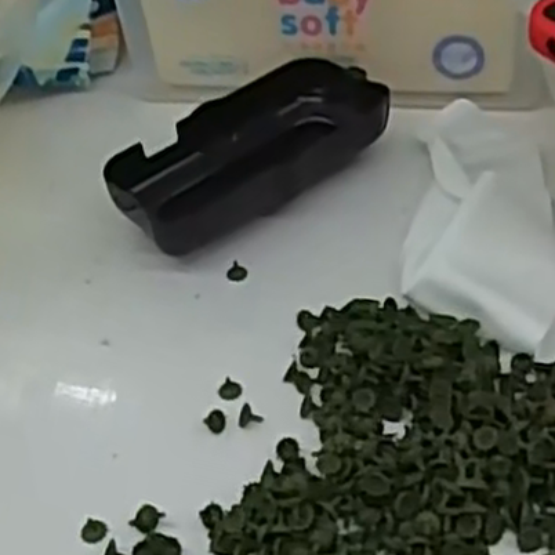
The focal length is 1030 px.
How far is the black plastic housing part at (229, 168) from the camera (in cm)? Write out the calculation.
Endpoints: (125, 215), (384, 85)
True size ≈ 11.0 cm
Size in pixels = sqrt((384 - 125)^2 + (215 - 85)^2) = 290 px
Depth = focal length * true size / size in pixels = 1030 * 11.0 / 290 = 39.1 cm
